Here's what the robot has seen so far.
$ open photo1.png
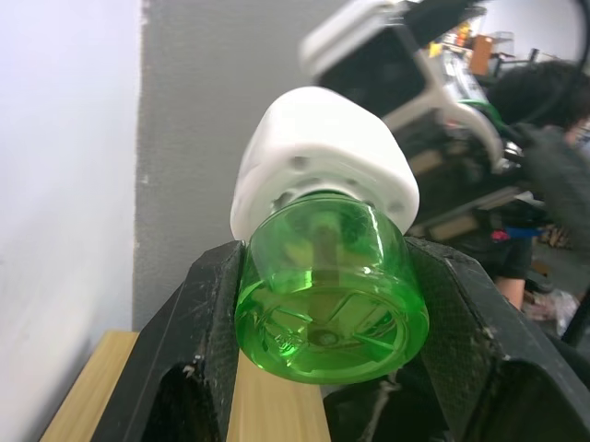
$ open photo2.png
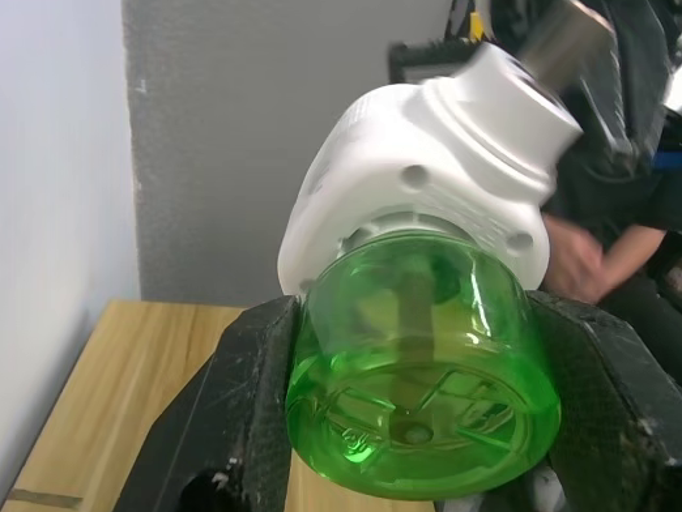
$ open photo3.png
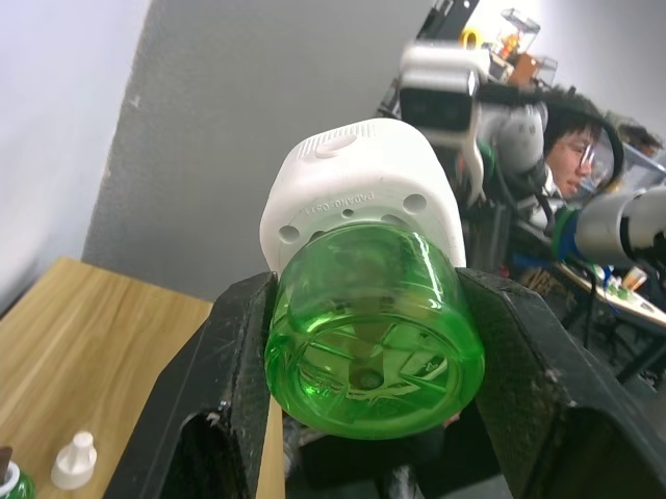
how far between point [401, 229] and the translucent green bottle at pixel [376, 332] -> 30 millimeters
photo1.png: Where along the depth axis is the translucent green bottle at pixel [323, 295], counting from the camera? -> It's 75 millimeters away.
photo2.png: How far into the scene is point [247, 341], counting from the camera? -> It's about 79 millimeters away.
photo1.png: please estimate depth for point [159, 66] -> Somewhere near 550 millimeters.
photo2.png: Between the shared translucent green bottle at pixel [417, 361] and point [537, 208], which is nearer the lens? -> Looks like the shared translucent green bottle at pixel [417, 361].
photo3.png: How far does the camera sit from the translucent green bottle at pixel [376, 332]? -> Roughly 77 millimeters from the viewpoint.
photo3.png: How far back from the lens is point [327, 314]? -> That's 76 millimeters.
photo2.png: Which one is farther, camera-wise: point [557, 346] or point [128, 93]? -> I think point [128, 93].
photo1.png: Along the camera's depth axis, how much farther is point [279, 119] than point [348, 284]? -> Around 37 millimeters deeper.
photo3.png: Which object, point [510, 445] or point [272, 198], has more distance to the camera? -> That's point [272, 198].
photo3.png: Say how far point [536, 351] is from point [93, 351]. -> Around 406 millimeters, point to point.
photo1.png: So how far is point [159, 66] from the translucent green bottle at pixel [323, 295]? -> That's roughly 574 millimeters.
